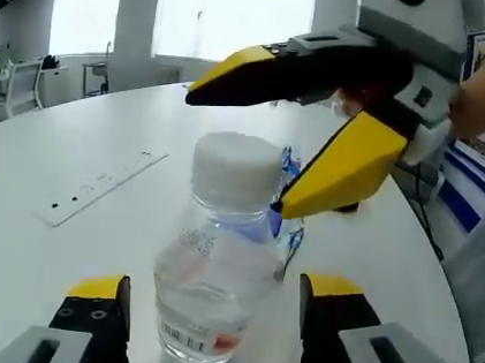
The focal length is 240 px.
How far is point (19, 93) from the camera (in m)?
1.625
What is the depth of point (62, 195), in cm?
31.5
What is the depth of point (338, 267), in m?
0.264
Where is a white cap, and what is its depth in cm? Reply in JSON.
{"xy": [237, 166], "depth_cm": 7.5}
